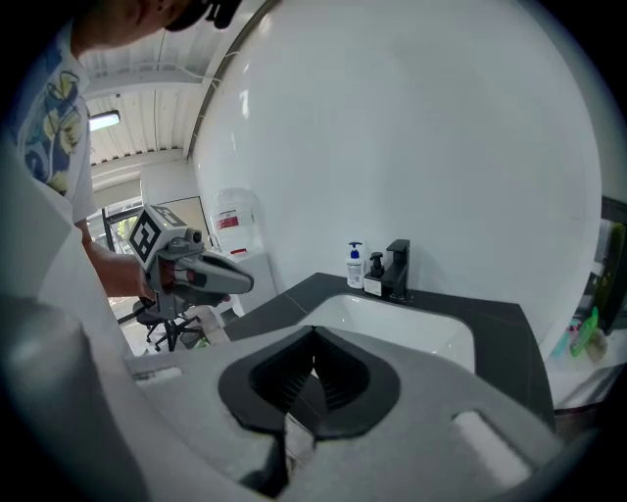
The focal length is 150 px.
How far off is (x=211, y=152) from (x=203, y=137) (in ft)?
1.728

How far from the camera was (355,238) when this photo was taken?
54.0 centimetres

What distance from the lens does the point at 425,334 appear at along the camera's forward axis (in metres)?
0.327

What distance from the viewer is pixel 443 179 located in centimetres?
30.4

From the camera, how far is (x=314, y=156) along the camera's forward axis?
537 mm

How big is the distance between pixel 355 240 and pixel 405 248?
0.206 metres

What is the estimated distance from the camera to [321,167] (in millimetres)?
536

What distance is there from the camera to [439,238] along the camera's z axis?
355mm

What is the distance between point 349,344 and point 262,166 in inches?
37.08

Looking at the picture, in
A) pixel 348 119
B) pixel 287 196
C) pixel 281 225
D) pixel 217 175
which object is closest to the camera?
pixel 348 119

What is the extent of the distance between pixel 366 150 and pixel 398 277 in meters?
0.400

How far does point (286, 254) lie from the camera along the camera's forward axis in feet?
2.777

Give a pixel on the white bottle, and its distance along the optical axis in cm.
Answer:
[354, 265], 50.3 cm

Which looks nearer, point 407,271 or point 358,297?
point 407,271

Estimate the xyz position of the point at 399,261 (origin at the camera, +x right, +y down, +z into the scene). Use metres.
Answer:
(0.235, 0.029, 0.380)

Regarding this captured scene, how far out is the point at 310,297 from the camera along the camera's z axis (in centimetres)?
52.7

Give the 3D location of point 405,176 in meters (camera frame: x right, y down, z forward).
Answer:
(0.264, -0.217, 0.369)

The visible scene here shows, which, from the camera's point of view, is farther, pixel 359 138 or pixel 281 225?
pixel 281 225

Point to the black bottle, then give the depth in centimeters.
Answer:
(374, 276), 45.2 centimeters
